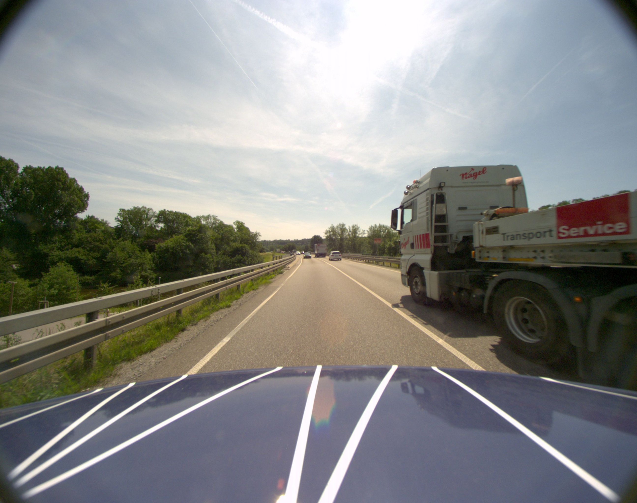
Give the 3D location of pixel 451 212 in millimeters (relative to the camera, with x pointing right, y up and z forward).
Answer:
(2574, 805, 4357)

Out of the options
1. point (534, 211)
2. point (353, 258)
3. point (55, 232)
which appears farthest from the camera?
point (55, 232)

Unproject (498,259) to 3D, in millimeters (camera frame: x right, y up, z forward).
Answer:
(3294, -100, 4118)

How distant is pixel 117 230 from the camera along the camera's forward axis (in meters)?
78.6

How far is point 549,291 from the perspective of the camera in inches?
136

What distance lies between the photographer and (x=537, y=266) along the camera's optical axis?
3752mm

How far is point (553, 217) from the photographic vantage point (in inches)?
128

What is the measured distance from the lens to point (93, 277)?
6494 centimetres

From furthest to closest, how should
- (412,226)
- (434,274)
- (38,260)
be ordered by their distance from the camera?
(38,260), (412,226), (434,274)

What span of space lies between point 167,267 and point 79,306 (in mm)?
58638

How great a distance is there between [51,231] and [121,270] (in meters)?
27.1

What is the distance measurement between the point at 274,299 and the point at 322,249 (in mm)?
52498

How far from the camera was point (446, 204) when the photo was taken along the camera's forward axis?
14.6 ft

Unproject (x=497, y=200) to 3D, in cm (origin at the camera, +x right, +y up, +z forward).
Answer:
(315, 95, 396)

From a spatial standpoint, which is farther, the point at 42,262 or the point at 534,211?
the point at 42,262

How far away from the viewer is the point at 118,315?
3.49 m

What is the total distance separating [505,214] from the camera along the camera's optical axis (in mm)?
3967

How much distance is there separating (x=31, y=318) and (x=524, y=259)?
40819 mm

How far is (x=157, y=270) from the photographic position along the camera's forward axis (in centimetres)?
7804

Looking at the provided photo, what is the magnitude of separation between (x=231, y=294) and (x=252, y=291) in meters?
1.03

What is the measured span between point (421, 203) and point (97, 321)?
6960 millimetres

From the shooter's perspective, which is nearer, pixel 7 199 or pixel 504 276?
pixel 504 276

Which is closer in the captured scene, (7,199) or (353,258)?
(353,258)
